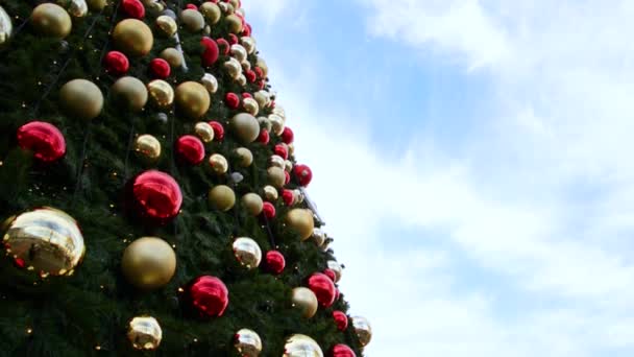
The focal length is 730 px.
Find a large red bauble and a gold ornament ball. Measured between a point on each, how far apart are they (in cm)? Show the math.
Large red bauble: at (156, 196), depth ≈ 275.2 cm
Gold ornament ball: at (148, 263), depth ≈ 260.8 cm
Gap in the image plane ≈ 23.4 cm
Depth gap = 275.2 − 260.8 = 14.4 cm
Distance = √(gap in the image plane² + depth gap²) = √(23.4² + 14.4²) = 27.5 cm
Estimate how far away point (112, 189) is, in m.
3.06
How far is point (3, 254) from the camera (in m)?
2.20
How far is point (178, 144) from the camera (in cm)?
355.3
